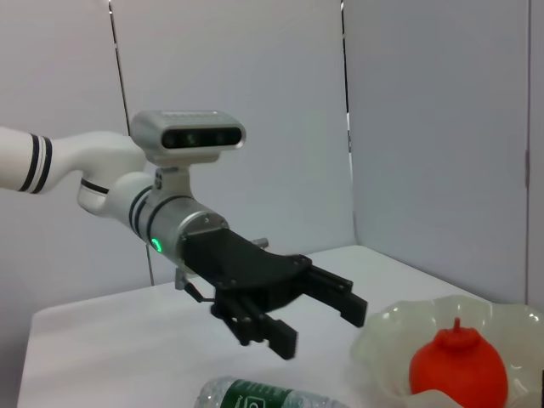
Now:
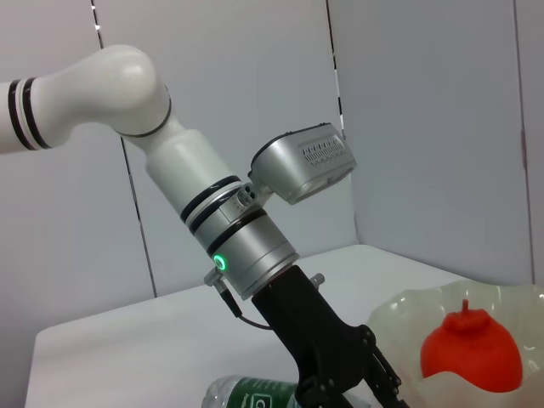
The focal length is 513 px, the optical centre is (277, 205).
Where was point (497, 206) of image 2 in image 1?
[496, 222]
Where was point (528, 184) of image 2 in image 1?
[528, 202]
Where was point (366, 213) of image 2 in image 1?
[366, 215]
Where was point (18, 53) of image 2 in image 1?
[29, 35]
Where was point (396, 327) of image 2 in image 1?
[388, 337]
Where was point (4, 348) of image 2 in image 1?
[0, 327]
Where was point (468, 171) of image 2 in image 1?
[470, 184]
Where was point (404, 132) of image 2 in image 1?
[409, 138]
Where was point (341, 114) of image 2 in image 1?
[347, 112]
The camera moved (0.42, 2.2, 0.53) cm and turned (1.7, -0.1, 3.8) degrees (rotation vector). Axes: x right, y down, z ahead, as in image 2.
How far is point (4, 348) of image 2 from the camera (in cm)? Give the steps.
Same point in image 1: (0, 327)
Lens distortion: small
With the camera's turn undone = (0, 327) rotated by (-1.7, 0.1, -3.8) degrees = (8, 361)
Parallax in y = 361 - 348 = 13 px
Pixels from centre = 361 - 205 = 156 px
Depth = (focal length * move down - pixels from centre * move ahead) / parallax = (513 * 2.2 - 156 * 0.53) / 13 = (1128.6 - 82.68) / 13 = 1045.92 / 13 = 80.5 cm
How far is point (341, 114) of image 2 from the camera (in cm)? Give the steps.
Same point in image 1: (347, 112)
Lens distortion: small
With the camera's turn undone = (347, 112) rotated by (-1.7, 0.1, -3.8) degrees = (342, 123)
Parallax in y = 123 - 114 = 9 px, too small to triangulate
Depth by eye: about 97.6 cm
